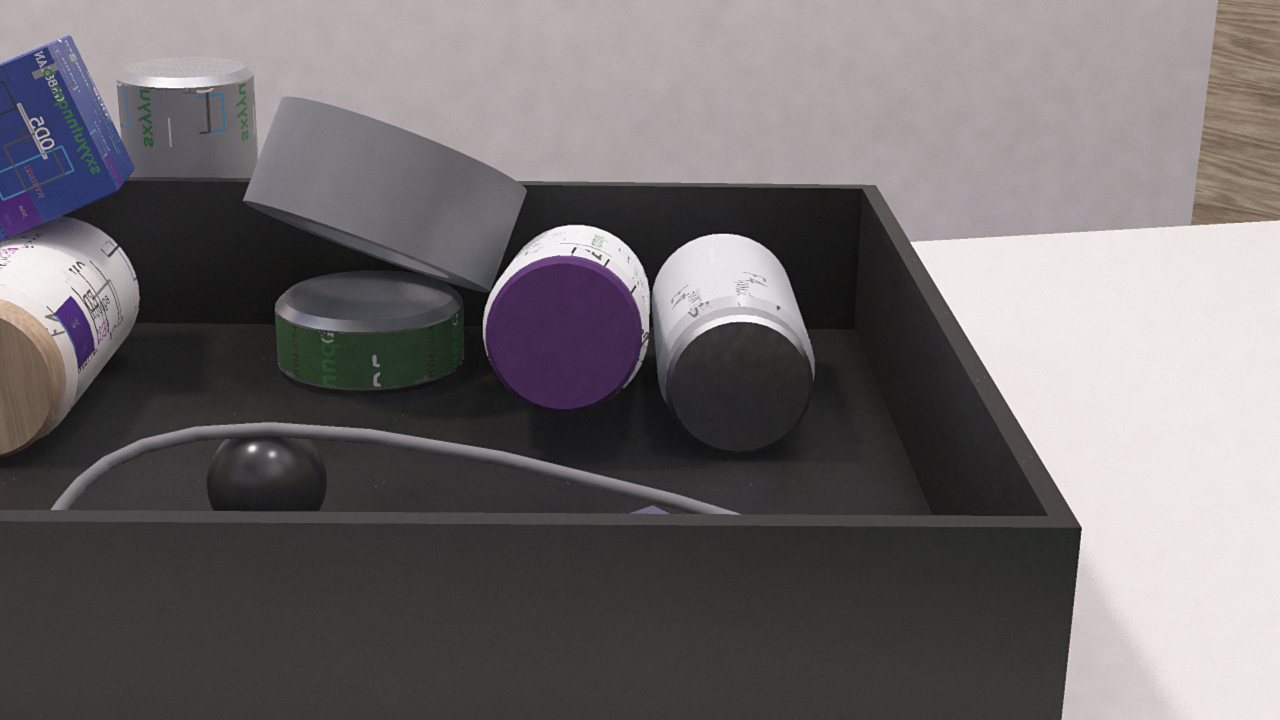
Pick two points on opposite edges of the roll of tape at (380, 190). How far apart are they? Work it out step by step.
Actual span ≈ 11.2 cm
Edge pixels: (263, 146), (509, 238)
Span in pixels = √((509 - 263)² + (238 - 146)²) = 263 px
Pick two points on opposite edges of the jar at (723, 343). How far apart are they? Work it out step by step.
Actual span ≈ 6.2 cm
Edge pixels: (656, 350), (807, 336)
Span in pixels = √((807 - 656)² + (350 - 336)²) = 152 px
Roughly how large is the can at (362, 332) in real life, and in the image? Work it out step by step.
Actual span ≈ 8.3 cm
Edge pixels: (276, 337), (463, 328)
Span in pixels = √((463 - 276)² + (337 - 328)²) = 187 px
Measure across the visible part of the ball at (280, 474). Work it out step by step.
Actual span ≈ 4.2 cm
Edge pixels: (207, 474), (326, 474)
Span in pixels = 326 - 207 = 119 px
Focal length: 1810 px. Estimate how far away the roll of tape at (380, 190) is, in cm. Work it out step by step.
Distance = focal length · actual span / span in pixels = 1810 · 11.2 / 263 = 77.1 cm
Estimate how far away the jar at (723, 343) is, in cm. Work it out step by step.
Distance = focal length · actual span / span in pixels = 1810 · 6.2 / 152 = 73.8 cm
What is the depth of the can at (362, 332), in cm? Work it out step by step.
Distance = focal length · actual span / span in pixels = 1810 · 8.3 / 187 = 80.3 cm
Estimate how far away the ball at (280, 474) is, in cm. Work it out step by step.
Distance = focal length · actual span / span in pixels = 1810 · 4.2 / 119 = 63.9 cm
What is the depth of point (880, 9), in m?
1.378
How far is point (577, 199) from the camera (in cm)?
87.5
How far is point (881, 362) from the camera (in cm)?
81.3
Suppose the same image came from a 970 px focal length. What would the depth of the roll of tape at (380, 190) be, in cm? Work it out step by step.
Distance = focal length · actual span / span in pixels = 970 · 11.2 / 263 = 41.3 cm
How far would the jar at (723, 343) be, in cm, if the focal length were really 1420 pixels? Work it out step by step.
Distance = focal length · actual span / span in pixels = 1420 · 6.2 / 152 = 57.9 cm
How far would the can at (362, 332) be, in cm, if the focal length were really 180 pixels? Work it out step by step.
Distance = focal length · actual span / span in pixels = 180 · 8.3 / 187 = 8.0 cm
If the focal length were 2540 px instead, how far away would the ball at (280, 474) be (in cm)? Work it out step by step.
Distance = focal length · actual span / span in pixels = 2540 · 4.2 / 119 = 89.6 cm
